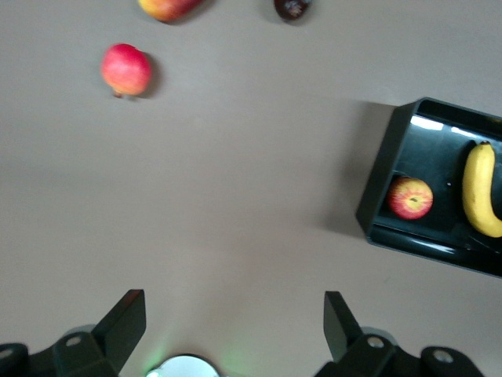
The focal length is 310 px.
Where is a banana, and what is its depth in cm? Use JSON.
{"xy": [480, 165], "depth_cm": 52.7}
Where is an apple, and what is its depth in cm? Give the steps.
Position in the image: (410, 198)
Endpoints: (409, 177), (409, 219)
Span in the image = 219 − 177 = 42 px
Actual span ≈ 7.4 cm
Depth = focal length × actual span ÷ span in the image = 310 × 7.4 ÷ 42 = 54.6 cm
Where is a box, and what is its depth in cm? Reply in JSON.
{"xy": [431, 135], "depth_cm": 55.6}
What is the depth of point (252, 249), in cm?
62.3
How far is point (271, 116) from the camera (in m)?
0.56
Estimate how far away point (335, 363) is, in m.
0.09
